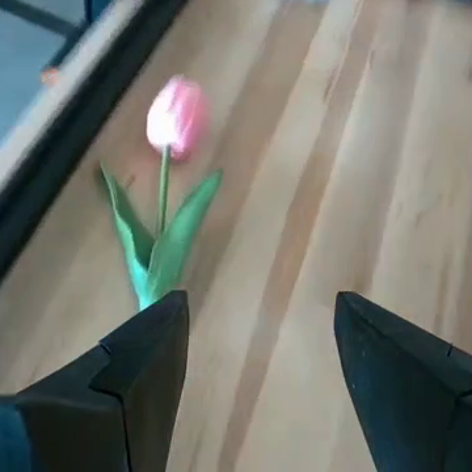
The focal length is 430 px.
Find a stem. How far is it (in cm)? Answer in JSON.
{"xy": [165, 152], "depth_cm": 24.1}
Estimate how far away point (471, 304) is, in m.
0.259
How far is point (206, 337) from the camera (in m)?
0.220
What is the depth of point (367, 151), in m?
0.292
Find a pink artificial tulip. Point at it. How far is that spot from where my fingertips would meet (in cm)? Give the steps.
Where the fingertips would meet: pixel (267, 314), depth: about 11.0 cm
Pink artificial tulip: pixel (177, 110), depth: about 23.9 cm
Ahead = object depth - fingertip depth = 23.9 - 11.0 = 12.9 cm
Right of the fingertips: about -3.9 cm
Down from the fingertips: about -9.2 cm
Total distance = sqrt(ahead^2 + right^2 + down^2) = sqrt(12.9^2 + (-3.9)^2 + (-9.2)^2) = 16.3 cm
